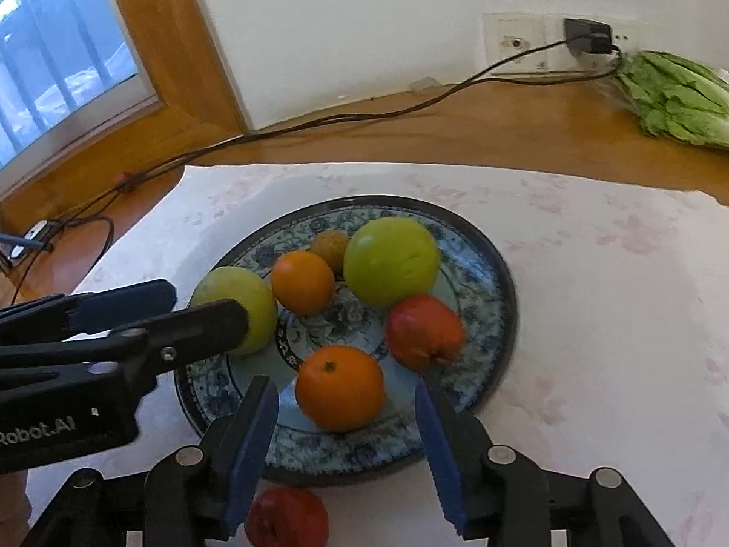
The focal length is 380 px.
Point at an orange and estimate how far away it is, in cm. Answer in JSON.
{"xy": [339, 391], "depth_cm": 13.3}
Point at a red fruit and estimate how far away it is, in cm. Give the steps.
Pixel: (423, 331)
Edges: (387, 342), (460, 321)
Size in the image = √((460 - 387)² + (342 - 321)²) = 76 px
Actual size ≈ 3.1 cm
Depth = focal length × actual size / size in the image = 380 × 3.1 / 76 = 15.5 cm
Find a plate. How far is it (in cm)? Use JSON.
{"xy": [473, 285], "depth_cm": 17.9}
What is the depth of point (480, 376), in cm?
14.2
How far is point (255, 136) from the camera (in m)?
0.430
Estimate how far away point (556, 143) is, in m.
0.282
